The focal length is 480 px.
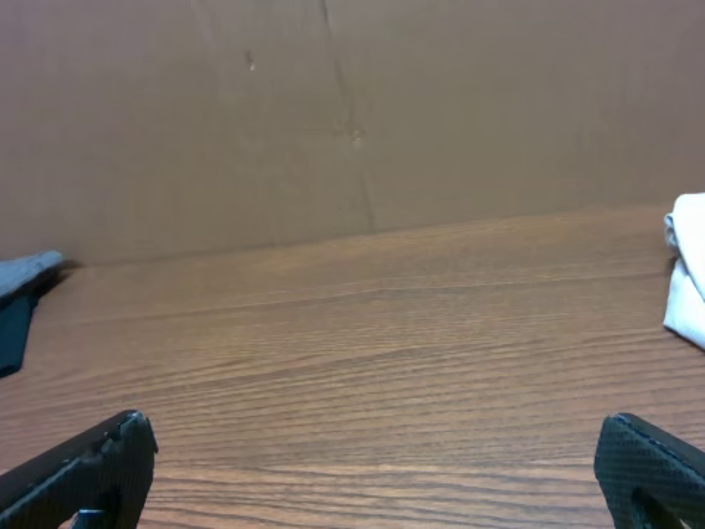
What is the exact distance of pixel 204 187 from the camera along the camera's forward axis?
0.650m

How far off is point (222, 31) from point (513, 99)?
0.335 metres

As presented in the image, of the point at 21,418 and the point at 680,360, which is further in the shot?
the point at 21,418

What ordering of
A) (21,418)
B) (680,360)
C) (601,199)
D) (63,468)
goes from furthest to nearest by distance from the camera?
(601,199), (21,418), (680,360), (63,468)

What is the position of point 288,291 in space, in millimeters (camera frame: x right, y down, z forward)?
(-72, 31, 548)

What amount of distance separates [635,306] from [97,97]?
0.644 meters

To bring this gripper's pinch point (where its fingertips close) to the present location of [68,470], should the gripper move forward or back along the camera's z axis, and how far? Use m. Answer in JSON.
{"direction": "back", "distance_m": 0.023}

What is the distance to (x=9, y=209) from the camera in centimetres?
72.4

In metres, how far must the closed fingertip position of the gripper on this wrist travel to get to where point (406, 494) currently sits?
0.220

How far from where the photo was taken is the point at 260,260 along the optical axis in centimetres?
64.0

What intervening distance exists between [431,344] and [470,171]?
262 mm

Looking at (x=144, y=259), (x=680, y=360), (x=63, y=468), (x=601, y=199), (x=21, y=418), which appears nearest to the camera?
(x=63, y=468)

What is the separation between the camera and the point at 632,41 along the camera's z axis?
0.475 metres

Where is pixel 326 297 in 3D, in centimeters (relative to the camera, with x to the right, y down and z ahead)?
(-2.7, 3.6, 51.9)

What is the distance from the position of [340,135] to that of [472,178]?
171 mm

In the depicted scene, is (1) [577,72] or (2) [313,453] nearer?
(2) [313,453]

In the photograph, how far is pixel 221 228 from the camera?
0.683m

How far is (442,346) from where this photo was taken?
1.326 feet

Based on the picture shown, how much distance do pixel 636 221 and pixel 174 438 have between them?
20.30 inches

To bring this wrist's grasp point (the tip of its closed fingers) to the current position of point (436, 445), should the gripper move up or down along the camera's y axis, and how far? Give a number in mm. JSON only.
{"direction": "down", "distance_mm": 86}

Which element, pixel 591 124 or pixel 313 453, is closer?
pixel 313 453

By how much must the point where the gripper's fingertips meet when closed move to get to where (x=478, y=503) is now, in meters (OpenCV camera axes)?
(0.068, 0.103, 0.176)

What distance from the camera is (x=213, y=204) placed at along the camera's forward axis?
2.177 feet

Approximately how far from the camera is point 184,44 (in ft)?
1.812

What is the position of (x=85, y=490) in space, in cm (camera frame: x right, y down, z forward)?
(-4.1, 3.5, 7.6)

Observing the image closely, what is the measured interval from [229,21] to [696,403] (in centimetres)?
55.9

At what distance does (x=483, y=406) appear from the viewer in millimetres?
333
